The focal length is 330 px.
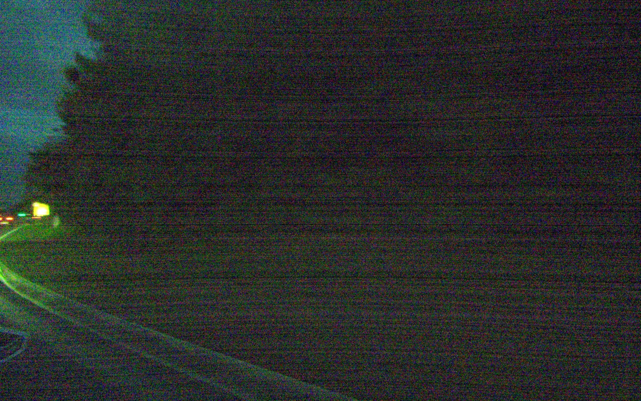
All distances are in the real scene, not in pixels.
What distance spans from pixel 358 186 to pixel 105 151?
46.0ft

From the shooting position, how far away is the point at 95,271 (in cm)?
833

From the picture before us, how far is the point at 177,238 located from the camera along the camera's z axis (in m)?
13.3

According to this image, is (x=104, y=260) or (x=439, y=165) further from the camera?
(x=104, y=260)

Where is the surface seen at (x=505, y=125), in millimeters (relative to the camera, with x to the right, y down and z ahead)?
(4002, -1686, 7095)

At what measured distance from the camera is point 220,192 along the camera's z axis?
1125cm

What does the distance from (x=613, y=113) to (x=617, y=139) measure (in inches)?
36.2

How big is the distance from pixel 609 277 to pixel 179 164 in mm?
10807

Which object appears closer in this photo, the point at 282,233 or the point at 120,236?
the point at 282,233

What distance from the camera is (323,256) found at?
7.54m

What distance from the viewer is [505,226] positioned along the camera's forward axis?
6.10 m

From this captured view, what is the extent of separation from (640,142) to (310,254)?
6.14 meters

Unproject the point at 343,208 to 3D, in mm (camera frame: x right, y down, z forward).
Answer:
(573, 33, 8244)

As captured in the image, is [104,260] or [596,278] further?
[104,260]

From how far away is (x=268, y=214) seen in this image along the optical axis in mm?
9315

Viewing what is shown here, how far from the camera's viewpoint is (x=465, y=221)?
21.3 feet

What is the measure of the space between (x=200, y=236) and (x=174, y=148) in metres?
3.28

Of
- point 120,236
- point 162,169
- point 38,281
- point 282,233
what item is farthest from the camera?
point 120,236

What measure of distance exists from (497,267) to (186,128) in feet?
30.8

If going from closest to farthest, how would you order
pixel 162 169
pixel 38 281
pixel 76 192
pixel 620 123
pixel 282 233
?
1. pixel 620 123
2. pixel 38 281
3. pixel 282 233
4. pixel 162 169
5. pixel 76 192

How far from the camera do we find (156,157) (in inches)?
461

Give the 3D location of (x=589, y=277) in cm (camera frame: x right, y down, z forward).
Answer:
(393, 100, 479)

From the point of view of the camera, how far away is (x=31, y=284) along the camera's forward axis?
252 inches
